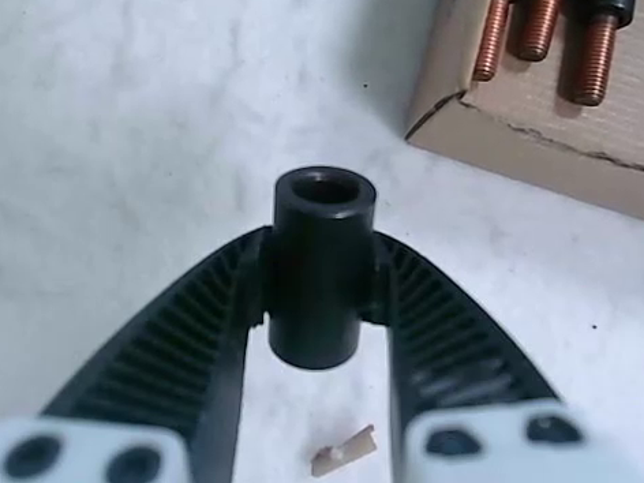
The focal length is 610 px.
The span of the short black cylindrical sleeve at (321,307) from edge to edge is 2.0 cm.
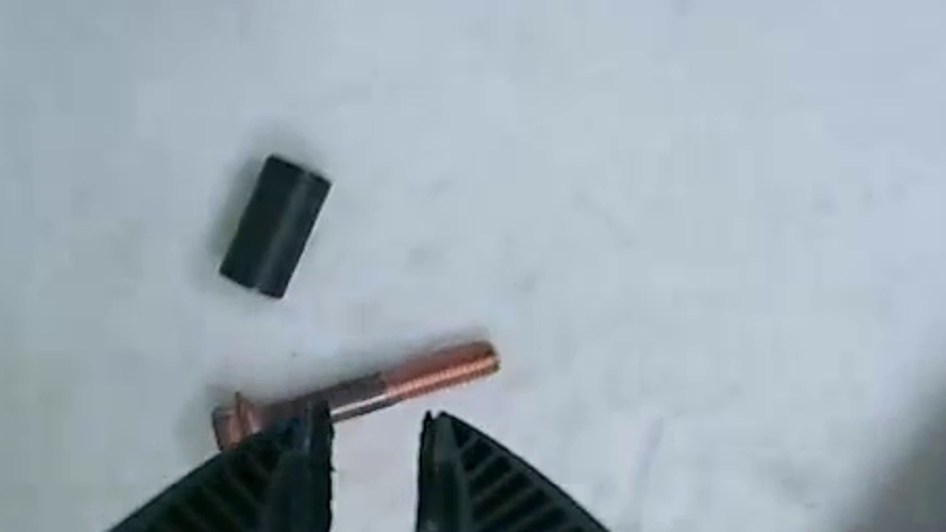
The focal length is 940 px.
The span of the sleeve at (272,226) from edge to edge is 1.8 cm.
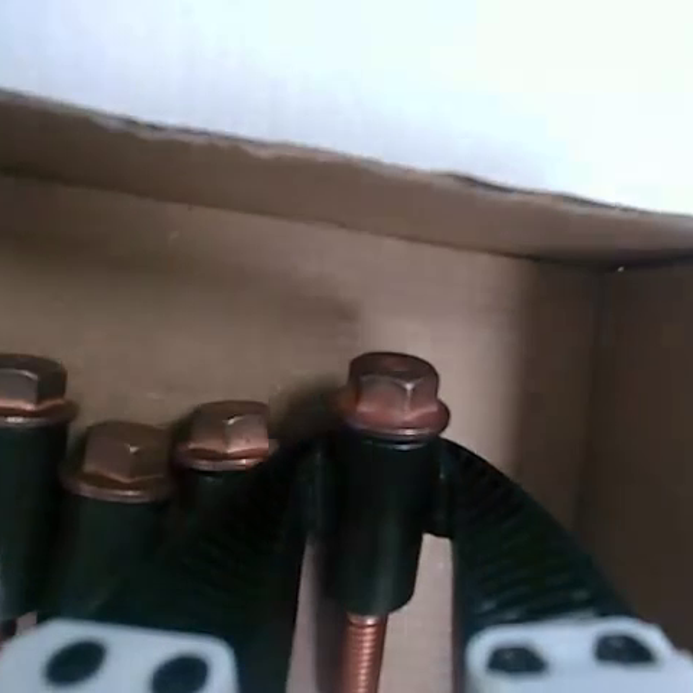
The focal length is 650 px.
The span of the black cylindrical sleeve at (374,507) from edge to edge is 1.7 cm.
